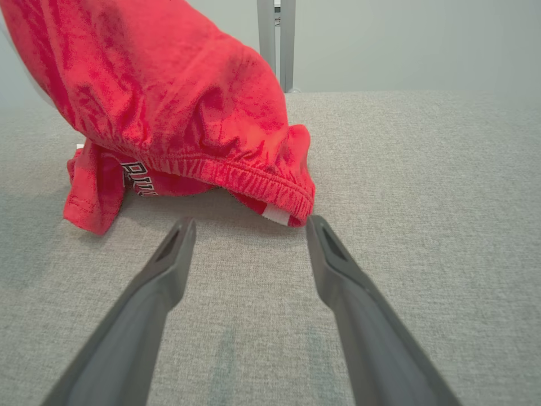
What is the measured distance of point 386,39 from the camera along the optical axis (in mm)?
618

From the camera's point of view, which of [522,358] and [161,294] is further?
[522,358]

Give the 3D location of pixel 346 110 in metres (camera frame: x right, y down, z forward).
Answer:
(0.091, -0.111, 0.345)

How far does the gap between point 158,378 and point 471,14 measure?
789 mm

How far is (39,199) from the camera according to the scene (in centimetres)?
23.4

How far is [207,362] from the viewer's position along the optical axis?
0.490 ft

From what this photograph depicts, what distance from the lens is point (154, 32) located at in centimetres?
14.1

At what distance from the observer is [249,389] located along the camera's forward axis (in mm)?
142

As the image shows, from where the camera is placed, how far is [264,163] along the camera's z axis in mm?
165

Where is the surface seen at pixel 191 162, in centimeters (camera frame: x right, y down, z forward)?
(-4.7, -2.4, 16.2)

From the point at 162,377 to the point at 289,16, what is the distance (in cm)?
67.8

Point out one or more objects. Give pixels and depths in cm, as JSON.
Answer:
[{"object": "elastic waistband", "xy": [247, 175], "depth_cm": 16.3}]

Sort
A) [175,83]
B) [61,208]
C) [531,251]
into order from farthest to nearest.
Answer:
[61,208]
[531,251]
[175,83]

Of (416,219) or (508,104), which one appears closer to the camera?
(416,219)

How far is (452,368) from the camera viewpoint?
0.150 meters

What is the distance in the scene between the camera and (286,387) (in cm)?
14.3

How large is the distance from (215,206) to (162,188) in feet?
0.145

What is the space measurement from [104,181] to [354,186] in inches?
7.81
